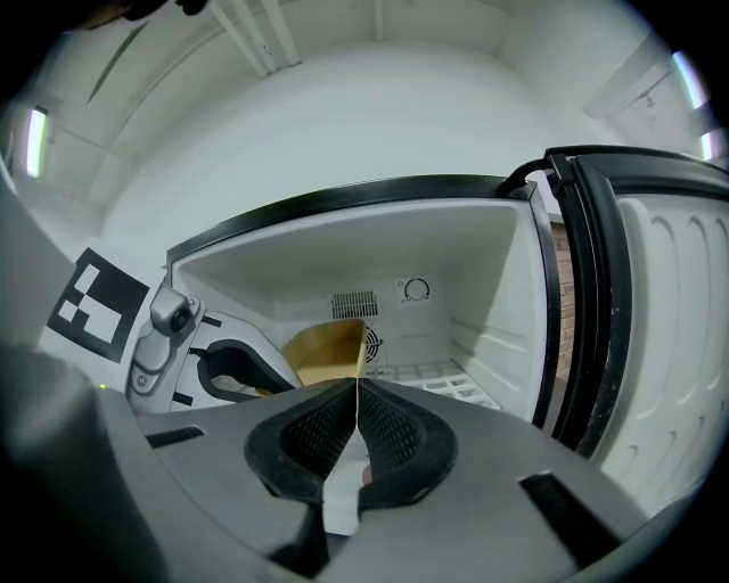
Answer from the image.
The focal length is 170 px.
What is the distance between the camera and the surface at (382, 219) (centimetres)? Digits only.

12.1

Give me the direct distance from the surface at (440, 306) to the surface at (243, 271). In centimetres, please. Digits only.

32.3

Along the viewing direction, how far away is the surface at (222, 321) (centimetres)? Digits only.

12.3

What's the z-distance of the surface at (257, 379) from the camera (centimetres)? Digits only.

13.4

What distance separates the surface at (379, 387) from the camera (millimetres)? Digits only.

91

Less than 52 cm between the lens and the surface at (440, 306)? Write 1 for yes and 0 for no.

1

